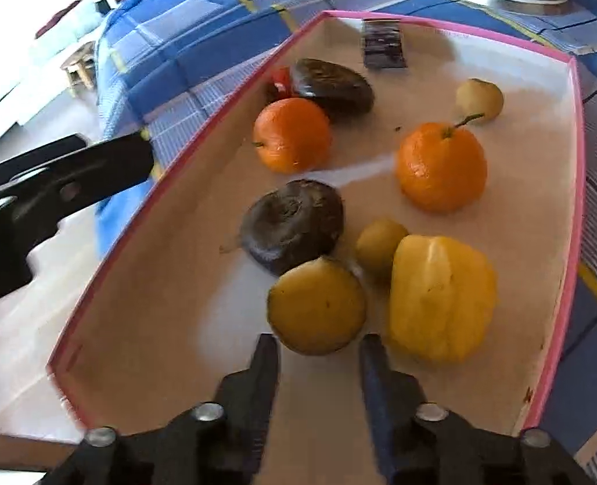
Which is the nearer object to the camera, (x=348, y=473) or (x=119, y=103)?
(x=348, y=473)

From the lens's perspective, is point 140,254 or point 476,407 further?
point 140,254

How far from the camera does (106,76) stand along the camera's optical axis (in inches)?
15.38

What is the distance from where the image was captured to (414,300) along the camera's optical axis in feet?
0.381

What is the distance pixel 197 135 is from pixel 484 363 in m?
0.178

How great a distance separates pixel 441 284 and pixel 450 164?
0.052 meters

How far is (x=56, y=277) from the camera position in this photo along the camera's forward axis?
97.3 cm

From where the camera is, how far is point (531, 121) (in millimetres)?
170

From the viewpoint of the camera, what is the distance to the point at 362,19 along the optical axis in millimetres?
224

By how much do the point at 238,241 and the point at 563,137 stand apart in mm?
192

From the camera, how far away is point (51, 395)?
77.1cm

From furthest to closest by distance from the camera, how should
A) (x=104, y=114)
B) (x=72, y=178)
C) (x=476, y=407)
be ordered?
(x=104, y=114) > (x=476, y=407) > (x=72, y=178)

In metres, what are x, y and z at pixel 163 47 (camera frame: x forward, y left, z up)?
(0.320, 0.146, 0.207)

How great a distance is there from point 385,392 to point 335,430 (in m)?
0.050

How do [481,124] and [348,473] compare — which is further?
[481,124]

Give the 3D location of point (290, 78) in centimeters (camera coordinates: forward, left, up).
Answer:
(19.2, 0.5, 9.6)

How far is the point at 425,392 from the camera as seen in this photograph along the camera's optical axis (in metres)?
0.121

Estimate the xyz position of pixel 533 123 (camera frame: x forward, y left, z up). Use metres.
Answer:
(0.169, -0.138, 0.072)

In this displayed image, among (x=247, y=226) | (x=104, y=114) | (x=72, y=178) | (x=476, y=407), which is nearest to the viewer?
(x=72, y=178)

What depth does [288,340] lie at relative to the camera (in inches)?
4.61

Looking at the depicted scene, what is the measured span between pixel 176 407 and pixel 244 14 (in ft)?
1.213

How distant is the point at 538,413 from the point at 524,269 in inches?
2.67

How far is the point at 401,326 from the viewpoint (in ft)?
0.386
